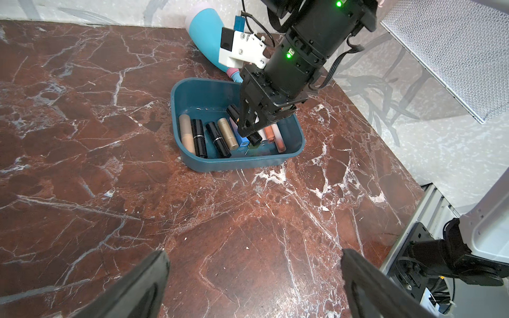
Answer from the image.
What distance is the dark teal storage box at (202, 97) from the camera at? Report lengths in centimetres. Round it.

36

How far is the dark teal storage box displaced sideways from the gripper fingers? Report lengths in centimetres. Round it. Positive means right.

-10

My camera shows the dark teal storage box; should I move up or down in this frame to point straight at it?

up

